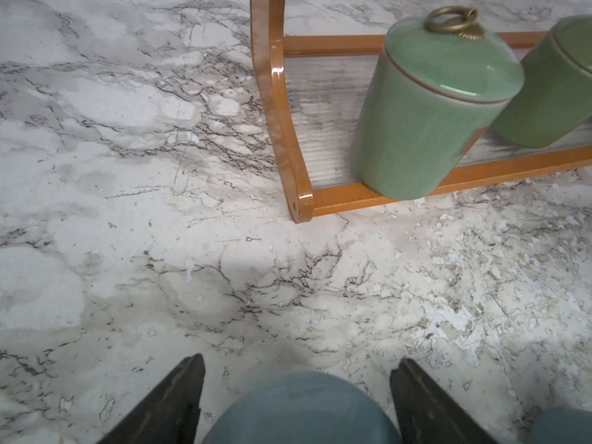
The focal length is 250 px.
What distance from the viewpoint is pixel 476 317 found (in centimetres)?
19.6

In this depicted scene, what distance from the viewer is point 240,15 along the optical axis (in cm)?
29.1

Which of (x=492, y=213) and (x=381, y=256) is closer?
(x=381, y=256)

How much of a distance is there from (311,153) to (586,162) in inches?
10.88

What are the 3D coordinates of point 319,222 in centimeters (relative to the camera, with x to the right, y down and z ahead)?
(2.0, 0.0, 20.7)

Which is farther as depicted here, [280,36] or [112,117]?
[112,117]

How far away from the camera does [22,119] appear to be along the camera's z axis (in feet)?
0.667

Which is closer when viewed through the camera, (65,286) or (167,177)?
(65,286)

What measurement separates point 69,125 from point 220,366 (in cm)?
21.9

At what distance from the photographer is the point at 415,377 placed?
8.0 centimetres

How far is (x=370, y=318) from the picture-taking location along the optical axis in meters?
0.184

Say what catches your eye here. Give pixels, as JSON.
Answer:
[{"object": "blue-grey canister", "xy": [301, 407]}]

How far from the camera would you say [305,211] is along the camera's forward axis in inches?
6.95

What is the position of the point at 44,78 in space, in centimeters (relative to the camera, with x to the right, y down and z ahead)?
(-22.3, -11.9, 22.1)

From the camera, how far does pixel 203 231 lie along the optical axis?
0.190 m

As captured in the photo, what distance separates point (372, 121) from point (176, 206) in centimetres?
15.5

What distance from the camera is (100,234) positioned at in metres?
0.178

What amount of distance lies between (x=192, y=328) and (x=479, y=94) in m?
0.206
